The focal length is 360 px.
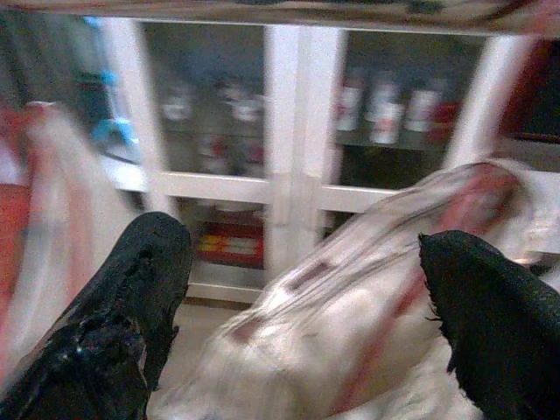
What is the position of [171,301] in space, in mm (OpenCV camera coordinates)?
(-25, 22, 82)

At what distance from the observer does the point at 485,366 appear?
0.250 feet

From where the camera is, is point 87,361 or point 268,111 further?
point 268,111

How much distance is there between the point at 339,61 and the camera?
655 millimetres

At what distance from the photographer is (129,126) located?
0.80 meters

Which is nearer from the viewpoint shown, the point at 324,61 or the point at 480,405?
the point at 480,405

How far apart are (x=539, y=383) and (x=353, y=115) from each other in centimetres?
75.3

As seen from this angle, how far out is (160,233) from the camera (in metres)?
0.09

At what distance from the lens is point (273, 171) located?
2.621 ft

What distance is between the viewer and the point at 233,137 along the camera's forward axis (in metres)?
0.87

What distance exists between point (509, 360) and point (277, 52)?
0.66m

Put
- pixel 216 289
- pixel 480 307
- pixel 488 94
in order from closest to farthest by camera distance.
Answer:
pixel 480 307 → pixel 488 94 → pixel 216 289

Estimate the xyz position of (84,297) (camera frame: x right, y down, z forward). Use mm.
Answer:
(-35, 16, 64)

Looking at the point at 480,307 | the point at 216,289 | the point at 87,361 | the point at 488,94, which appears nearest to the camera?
the point at 87,361

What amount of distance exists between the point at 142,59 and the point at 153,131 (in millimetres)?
160

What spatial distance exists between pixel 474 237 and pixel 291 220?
0.78 metres

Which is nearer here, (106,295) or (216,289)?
(106,295)

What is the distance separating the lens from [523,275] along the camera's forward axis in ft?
0.23

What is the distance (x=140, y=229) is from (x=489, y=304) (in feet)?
0.26

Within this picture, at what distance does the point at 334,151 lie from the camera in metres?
0.78

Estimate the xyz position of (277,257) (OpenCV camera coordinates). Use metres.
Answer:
(-0.006, 0.140, 0.951)

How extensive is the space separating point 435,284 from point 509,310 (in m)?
0.03

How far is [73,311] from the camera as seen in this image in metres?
0.06
